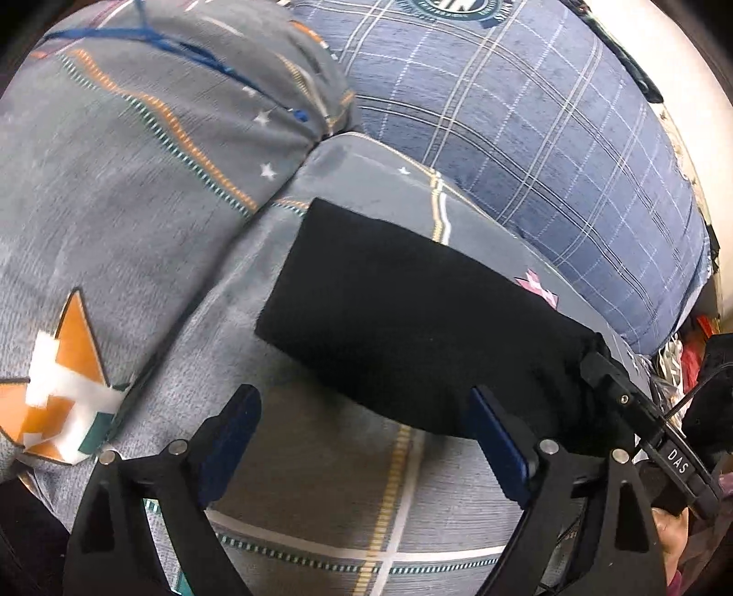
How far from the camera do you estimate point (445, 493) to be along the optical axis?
0.14 m

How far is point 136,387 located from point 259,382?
66 mm

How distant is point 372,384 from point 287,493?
7.1 centimetres

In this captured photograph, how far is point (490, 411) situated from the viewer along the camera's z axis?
9.3 cm

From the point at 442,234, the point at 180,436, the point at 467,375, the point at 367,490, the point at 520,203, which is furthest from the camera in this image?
the point at 520,203

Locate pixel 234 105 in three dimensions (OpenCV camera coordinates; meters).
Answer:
(-0.087, -0.138, 0.139)

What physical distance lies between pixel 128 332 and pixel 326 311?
9.9 cm

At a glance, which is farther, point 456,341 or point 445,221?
point 445,221

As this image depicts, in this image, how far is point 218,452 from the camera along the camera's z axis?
0.07 meters

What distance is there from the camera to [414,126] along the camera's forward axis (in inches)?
12.83

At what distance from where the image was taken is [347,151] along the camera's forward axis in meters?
0.29

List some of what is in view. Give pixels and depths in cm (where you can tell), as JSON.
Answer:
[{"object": "grey patterned bed cover", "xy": [321, 481], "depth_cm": 11.9}, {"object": "grey patterned pillow", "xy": [137, 151]}, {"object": "black pants", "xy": [412, 317], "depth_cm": 16.4}]

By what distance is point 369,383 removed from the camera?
0.464ft

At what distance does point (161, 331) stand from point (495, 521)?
0.746 ft

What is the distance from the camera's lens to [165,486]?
4.8cm

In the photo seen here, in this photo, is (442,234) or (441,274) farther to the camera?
(442,234)

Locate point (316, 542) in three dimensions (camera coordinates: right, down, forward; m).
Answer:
(-0.023, 0.113, 0.101)

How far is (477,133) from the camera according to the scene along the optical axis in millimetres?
315
